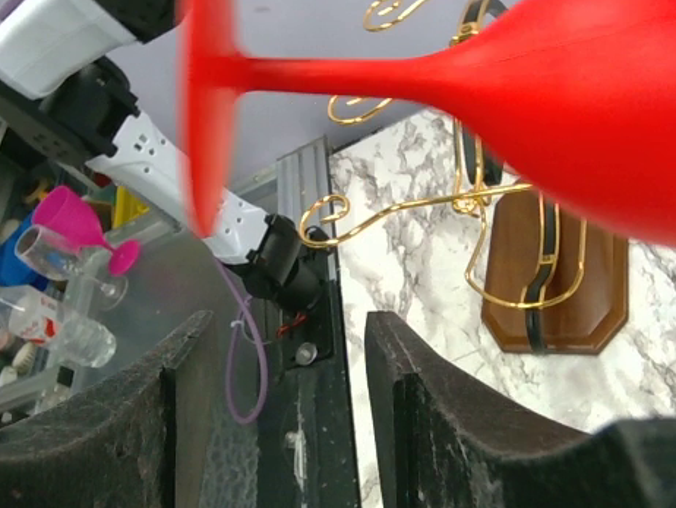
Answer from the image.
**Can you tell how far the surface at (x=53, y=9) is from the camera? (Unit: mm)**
354 mm

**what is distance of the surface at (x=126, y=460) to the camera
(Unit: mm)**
70 mm

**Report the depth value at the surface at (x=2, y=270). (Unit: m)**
2.465 m

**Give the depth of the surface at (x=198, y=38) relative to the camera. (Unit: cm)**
9.6 cm

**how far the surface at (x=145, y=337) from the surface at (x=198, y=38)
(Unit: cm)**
86.4 cm

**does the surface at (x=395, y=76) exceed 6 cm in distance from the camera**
Yes

